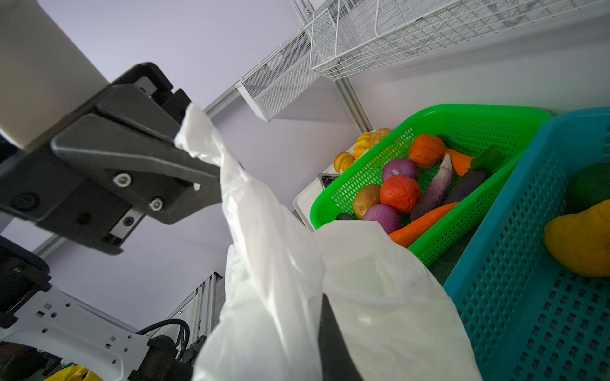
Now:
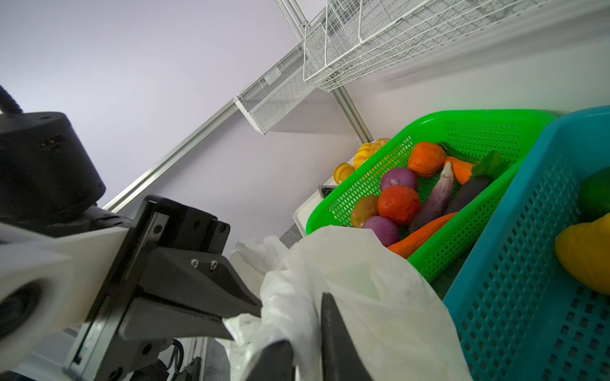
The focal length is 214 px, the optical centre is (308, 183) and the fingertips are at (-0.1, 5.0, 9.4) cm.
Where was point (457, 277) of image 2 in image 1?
[458, 263]
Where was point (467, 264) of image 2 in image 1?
[467, 250]
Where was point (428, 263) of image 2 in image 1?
[429, 249]
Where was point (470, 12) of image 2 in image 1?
[488, 16]
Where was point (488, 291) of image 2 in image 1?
[485, 274]
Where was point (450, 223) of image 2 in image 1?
[451, 213]
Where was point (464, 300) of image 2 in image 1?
[464, 282]
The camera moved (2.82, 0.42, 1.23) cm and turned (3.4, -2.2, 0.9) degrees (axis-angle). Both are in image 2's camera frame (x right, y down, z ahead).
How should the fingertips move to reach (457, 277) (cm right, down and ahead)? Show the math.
Same point in image 1: (458, 263)
Lens distortion: small
Corrected for the turn = (458, 263) rotated by (-3.4, 2.2, -0.9) degrees = (476, 278)
Shift in x = 476 - 457 = 19 px
Pixels from centre = 476 - 308 = 168 px
Depth = (focal length × move right - pixels from centre × move ahead) / shift = (214 × 2.82 - 168 × 1.23) / 19 = (603.48 - 206.64) / 19 = 396.84 / 19 = 20.9 cm
Right of the camera ≈ 14.6 cm
Down from the camera ≈ 8.6 cm
Offset = (right, down, depth) - fingertips = (14.6, 8.6, 20.9) - (-0.1, 5.0, 9.4) = (14.7, 3.6, 11.5) cm
Is that point where the fingertips would close? no
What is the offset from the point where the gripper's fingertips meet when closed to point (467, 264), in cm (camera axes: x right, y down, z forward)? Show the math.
Same point in image 1: (467, 250)
Lens distortion: small
Corrected for the turn = (467, 250) rotated by (-3.4, 2.2, -0.9) degrees = (485, 264)
Shift in x = 485 - 467 = 18 px
Pixels from centre = 485 - 308 = 177 px
Depth = (focal length × move right - pixels from centre × move ahead) / shift = (214 × 2.82 - 177 × 1.23) / 18 = (603.48 - 217.71) / 18 = 385.77 / 18 = 21.4 cm
Right of the camera ≈ 15.9 cm
Down from the camera ≈ 7.6 cm
Offset = (right, down, depth) - fingertips = (15.9, 7.6, 21.4) - (-0.1, 5.0, 9.4) = (16.0, 2.6, 12.0) cm
Is that point where the fingertips would close? no
